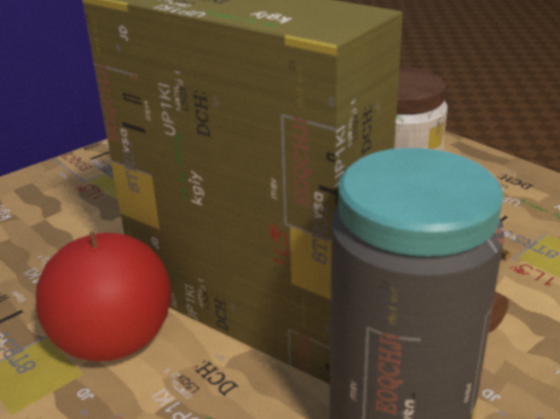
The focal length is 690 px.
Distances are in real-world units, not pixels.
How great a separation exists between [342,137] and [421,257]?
7.7cm

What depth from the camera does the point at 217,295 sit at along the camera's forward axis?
419mm

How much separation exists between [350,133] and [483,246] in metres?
0.085

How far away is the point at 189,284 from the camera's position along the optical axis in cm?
43.1

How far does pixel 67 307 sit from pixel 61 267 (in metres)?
0.024

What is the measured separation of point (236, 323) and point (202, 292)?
2.8cm

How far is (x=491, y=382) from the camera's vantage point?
1.285ft

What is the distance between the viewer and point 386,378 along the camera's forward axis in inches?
11.65

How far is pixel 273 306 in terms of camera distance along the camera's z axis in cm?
39.1

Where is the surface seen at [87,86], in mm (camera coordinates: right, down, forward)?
(-274, -176, 998)

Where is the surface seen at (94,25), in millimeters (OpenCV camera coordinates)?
(-99, -98, 373)

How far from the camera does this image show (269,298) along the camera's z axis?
391 mm

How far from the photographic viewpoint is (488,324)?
29.8cm

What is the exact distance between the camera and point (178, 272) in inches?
17.00
